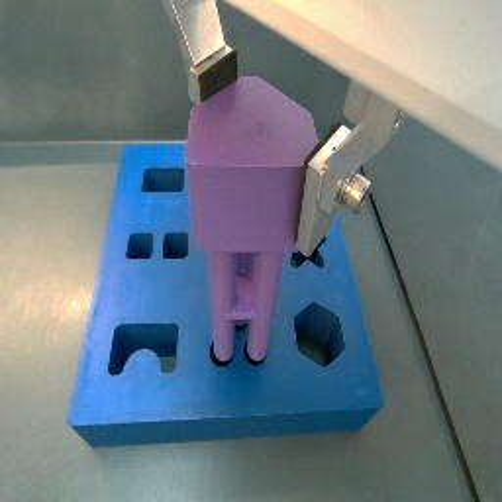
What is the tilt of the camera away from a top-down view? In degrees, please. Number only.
38
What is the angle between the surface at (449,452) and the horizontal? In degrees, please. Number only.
0
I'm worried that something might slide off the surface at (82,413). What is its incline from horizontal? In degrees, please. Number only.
1
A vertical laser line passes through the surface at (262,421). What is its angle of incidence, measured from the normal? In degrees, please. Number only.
89
